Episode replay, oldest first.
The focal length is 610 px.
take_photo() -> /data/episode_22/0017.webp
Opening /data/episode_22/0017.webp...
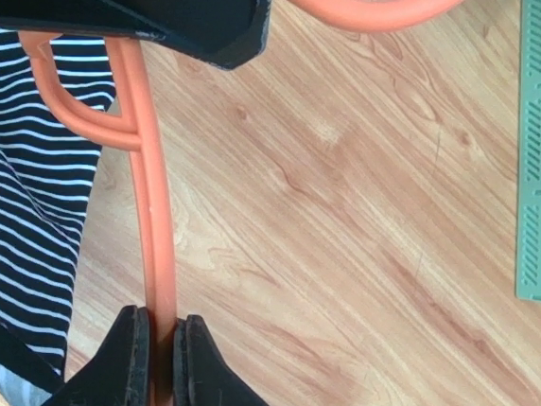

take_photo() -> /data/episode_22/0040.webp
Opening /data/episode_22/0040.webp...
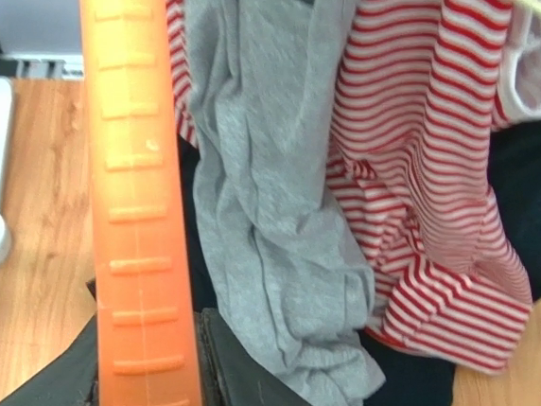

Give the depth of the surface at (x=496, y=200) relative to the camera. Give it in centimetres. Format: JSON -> {"estimate_cm": 40.1}
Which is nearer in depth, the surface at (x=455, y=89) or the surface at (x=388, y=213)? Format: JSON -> {"estimate": "surface at (x=455, y=89)"}
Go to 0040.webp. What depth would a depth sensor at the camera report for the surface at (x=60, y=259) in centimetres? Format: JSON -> {"estimate_cm": 55.6}
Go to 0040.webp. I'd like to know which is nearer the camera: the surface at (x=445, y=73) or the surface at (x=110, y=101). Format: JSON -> {"estimate": "surface at (x=110, y=101)"}
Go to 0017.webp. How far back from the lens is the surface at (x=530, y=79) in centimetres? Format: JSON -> {"estimate_cm": 51.6}
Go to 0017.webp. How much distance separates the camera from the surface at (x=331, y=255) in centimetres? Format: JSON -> {"estimate_cm": 45.3}
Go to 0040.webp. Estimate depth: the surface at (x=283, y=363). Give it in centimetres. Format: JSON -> {"estimate_cm": 48.3}
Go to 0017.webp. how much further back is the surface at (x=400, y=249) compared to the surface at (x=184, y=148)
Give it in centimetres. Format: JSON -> {"estimate_cm": 6.8}
